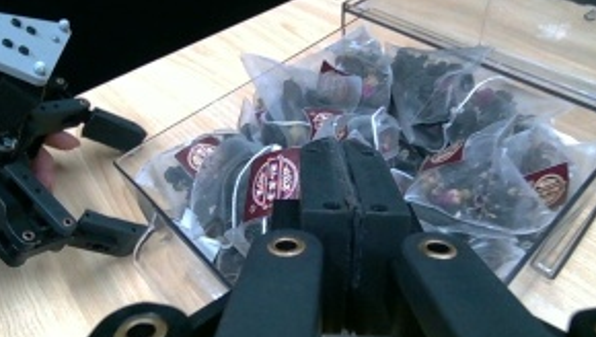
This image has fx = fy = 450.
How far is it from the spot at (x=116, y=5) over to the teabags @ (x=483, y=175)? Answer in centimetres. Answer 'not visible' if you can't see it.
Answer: 110.2 cm
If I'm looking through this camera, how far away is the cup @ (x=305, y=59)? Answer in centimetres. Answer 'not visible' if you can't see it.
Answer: not visible
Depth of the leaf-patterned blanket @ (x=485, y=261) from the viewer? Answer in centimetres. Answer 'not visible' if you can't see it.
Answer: not visible
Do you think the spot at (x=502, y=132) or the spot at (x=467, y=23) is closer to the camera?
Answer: the spot at (x=502, y=132)
